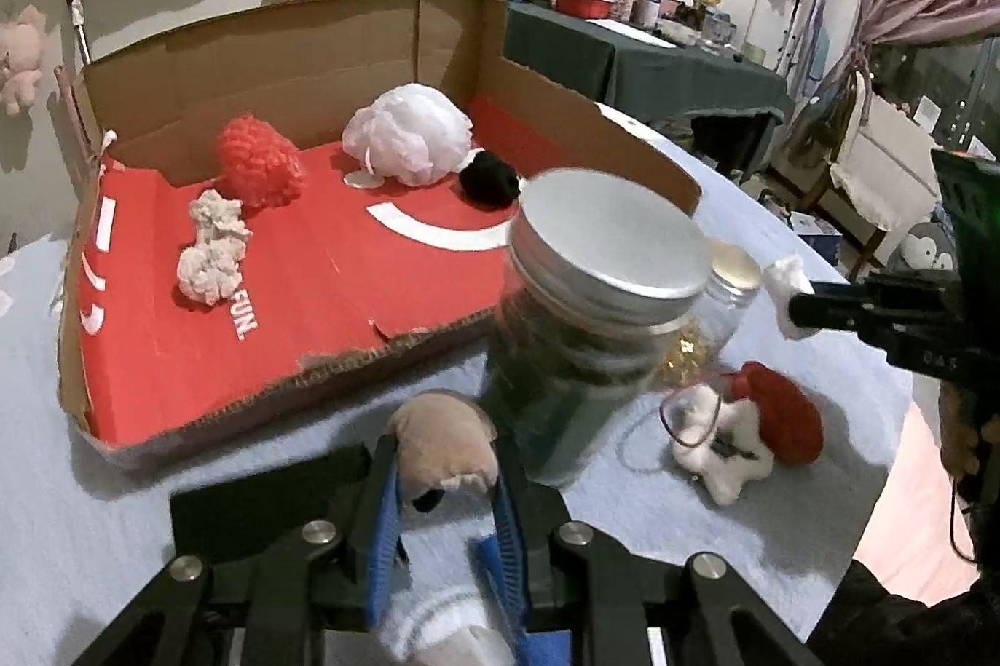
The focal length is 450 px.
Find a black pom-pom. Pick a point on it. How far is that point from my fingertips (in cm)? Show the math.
Where the fingertips would meet: pixel (444, 453), depth ≈ 13.1 cm
Black pom-pom: pixel (487, 179), depth ≈ 30.2 cm
Forward = object depth - fingertip depth = 30.2 - 13.1 = 17.1 cm
Right of the fingertips ≈ 3.0 cm
Down from the fingertips ≈ -14.6 cm
Total distance = sqrt(forward^2 + right^2 + down^2) = sqrt(17.1^2 + 3.0^2 + (-14.6)^2) = 22.7 cm
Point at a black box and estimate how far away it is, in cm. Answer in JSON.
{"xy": [255, 500], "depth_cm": 11.5}
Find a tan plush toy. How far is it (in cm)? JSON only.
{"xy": [444, 435], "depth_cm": 12.3}
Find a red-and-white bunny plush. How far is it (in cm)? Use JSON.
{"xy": [746, 431], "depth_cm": 19.5}
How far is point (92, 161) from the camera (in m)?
0.23
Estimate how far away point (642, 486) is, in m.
0.19
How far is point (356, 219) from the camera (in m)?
0.30
